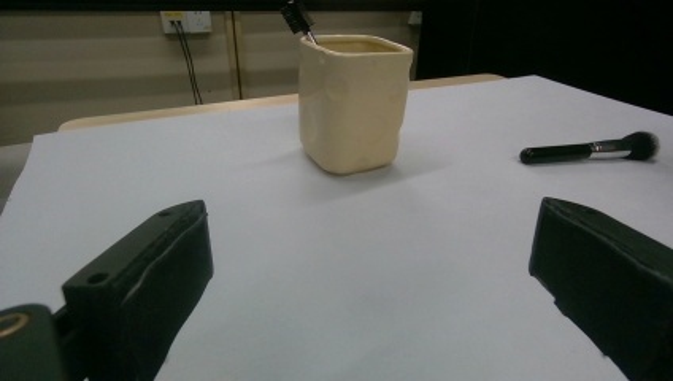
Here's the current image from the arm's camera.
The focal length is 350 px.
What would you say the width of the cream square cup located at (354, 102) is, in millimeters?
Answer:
My estimate is 96 millimeters.
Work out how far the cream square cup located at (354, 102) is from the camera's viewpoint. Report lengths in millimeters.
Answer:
It's roughly 277 millimeters from the lens.
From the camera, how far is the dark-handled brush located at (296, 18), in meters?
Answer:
About 0.297 meters from the camera.
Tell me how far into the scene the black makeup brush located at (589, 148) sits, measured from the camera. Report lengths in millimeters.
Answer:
About 368 millimeters.
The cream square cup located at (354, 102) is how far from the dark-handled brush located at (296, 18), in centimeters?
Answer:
Roughly 9.5 centimeters in a straight line.
